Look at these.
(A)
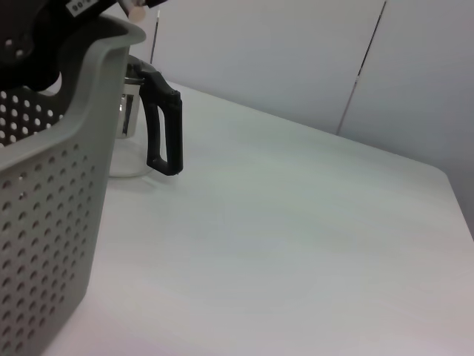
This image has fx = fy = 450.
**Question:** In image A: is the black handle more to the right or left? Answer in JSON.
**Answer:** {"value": "left"}

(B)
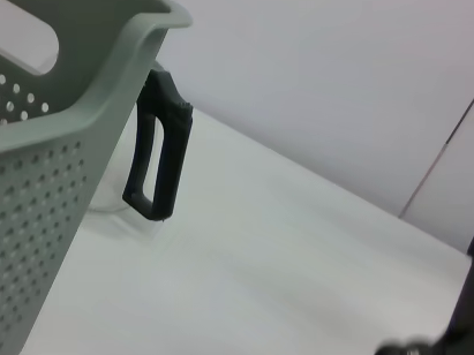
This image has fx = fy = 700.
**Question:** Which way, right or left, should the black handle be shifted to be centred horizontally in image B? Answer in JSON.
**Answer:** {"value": "right"}

